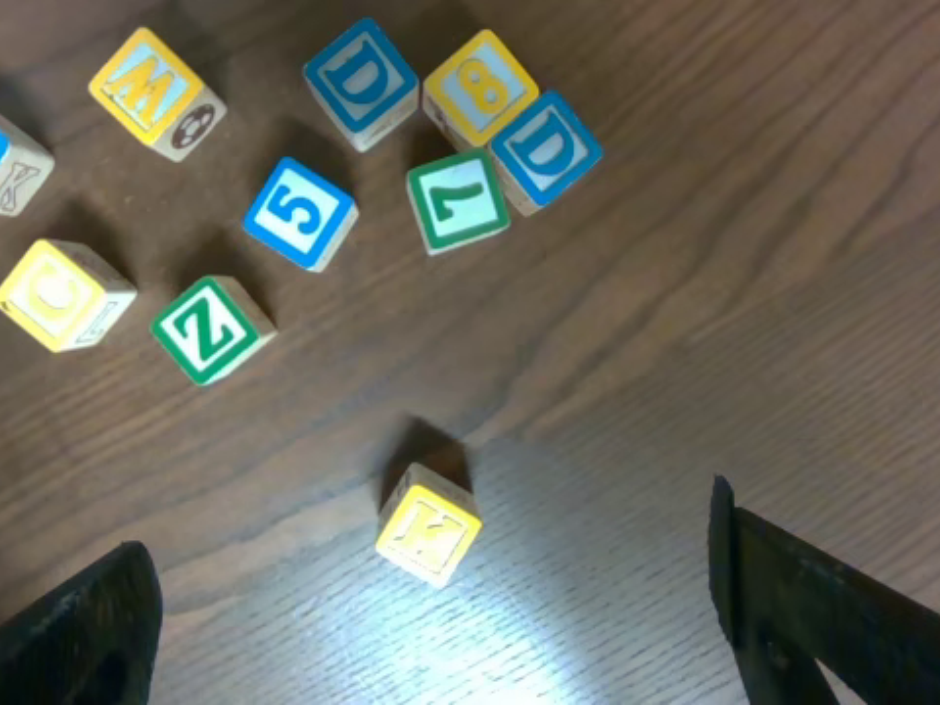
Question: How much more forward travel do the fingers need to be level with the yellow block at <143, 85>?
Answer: 16.5 centimeters.

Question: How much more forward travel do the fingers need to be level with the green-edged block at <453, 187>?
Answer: 15.8 centimeters.

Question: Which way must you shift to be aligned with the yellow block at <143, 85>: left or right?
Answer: Left.

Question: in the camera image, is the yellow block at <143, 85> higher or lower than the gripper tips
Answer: Higher.

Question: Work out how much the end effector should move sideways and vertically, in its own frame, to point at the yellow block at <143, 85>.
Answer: Left by 9.5 centimeters and up by 6.4 centimeters.

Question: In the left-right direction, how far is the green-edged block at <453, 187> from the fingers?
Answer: Right by 1.3 centimeters.

